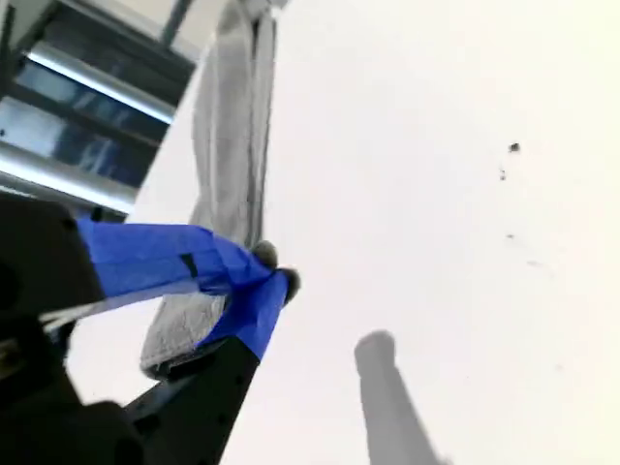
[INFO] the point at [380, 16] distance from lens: 24 cm.
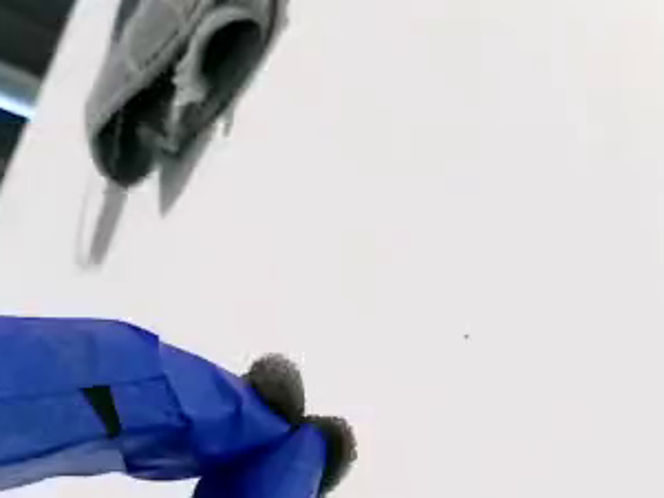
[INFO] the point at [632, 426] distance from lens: 14 cm.
